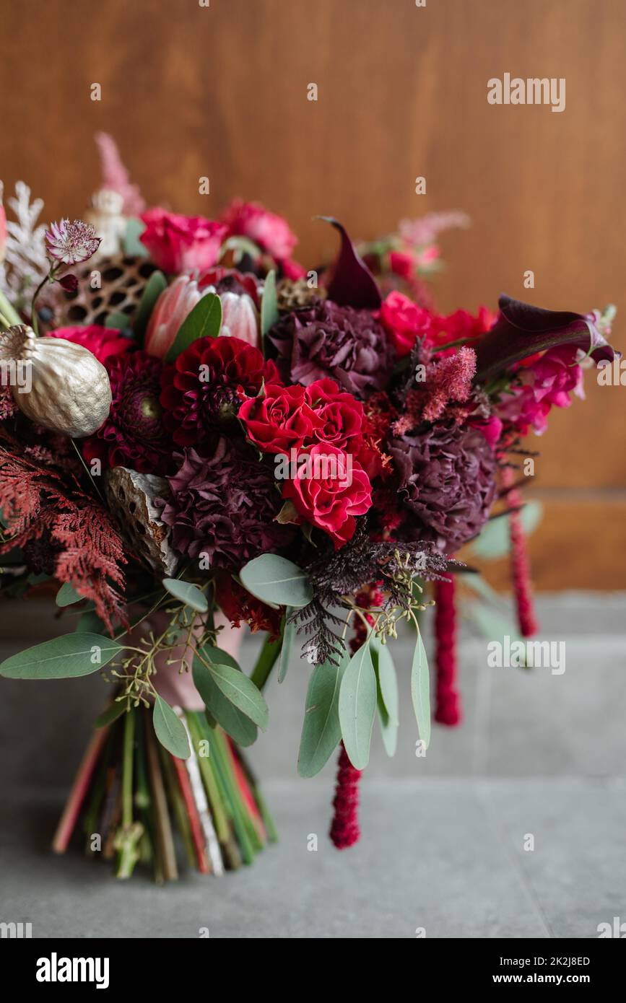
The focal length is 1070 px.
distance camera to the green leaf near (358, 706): 58.9 centimetres
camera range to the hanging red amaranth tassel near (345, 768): 65.1 centimetres
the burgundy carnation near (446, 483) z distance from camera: 59.9 centimetres
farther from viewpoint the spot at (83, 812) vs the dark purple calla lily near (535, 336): the spot at (83, 812)
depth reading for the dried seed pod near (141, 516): 57.1 centimetres
